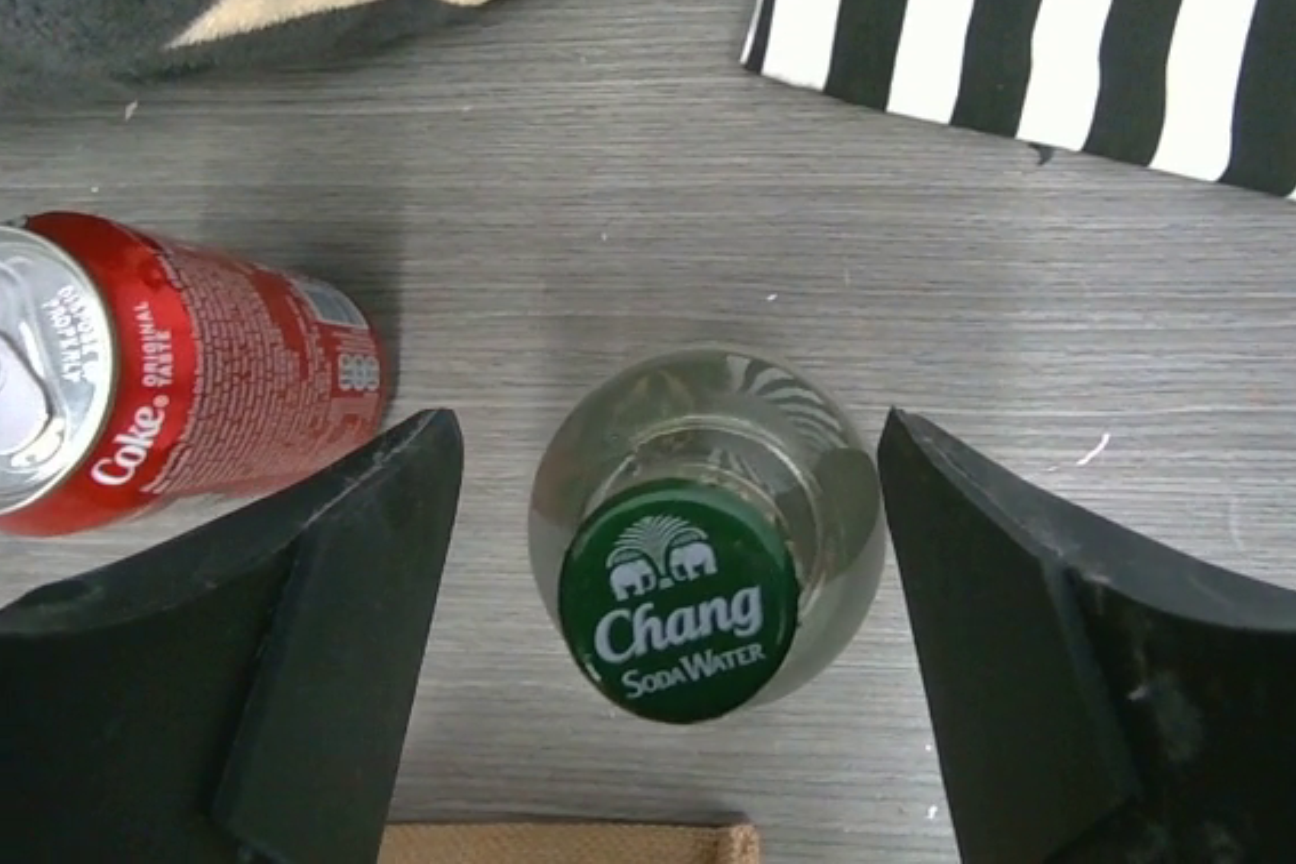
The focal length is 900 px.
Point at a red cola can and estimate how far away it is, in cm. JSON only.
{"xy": [140, 371], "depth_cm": 16.6}
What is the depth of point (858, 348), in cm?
26.3
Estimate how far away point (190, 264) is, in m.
0.188
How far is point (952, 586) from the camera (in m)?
0.111
